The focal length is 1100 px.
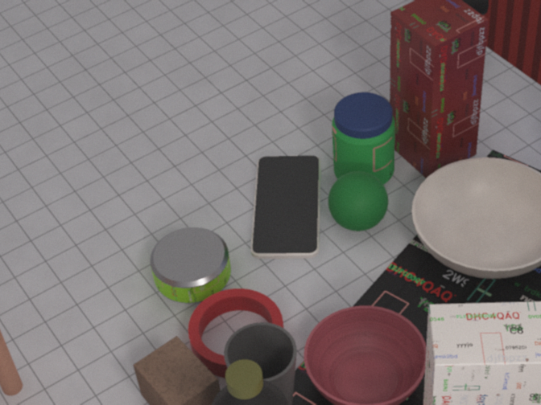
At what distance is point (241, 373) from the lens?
893mm

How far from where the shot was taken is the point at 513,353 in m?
0.860

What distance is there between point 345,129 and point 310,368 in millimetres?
285

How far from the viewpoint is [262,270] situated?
1.201 m

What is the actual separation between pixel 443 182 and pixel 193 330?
1.076ft

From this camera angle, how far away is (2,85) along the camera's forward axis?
145.1cm

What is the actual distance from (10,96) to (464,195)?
607 millimetres

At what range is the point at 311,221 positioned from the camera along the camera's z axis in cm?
123.4

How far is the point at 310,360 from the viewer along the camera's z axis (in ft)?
3.515

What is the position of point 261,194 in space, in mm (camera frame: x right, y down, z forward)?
(-11, -9, 1268)

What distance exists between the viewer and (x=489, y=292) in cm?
115.6

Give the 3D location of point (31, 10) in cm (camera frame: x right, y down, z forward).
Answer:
(-34.0, -27.4, 156.1)

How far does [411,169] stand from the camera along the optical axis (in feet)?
4.234

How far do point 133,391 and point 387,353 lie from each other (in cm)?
25.8

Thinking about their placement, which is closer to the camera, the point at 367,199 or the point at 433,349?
the point at 433,349

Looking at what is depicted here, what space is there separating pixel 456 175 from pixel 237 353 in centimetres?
35.2

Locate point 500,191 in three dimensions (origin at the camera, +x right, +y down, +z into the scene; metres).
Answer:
(0.255, -0.012, 1.231)

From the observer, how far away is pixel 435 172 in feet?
3.988

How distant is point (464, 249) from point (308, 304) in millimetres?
181
